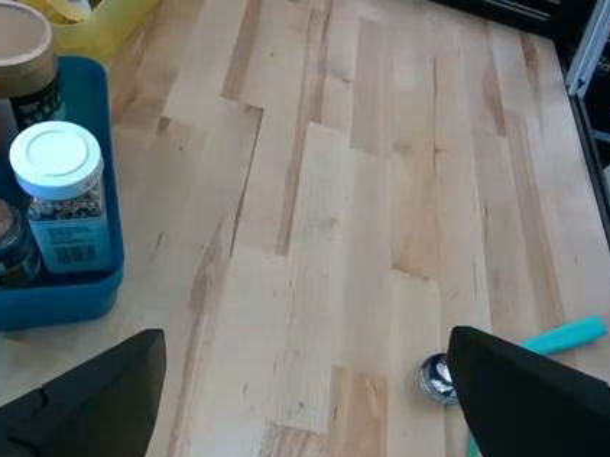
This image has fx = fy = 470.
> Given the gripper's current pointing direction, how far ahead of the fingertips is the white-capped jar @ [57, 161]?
Approx. 14.8 centimeters
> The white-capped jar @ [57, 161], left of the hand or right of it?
Left
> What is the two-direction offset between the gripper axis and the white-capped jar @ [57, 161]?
Left by 11.9 centimeters; up by 2.3 centimeters
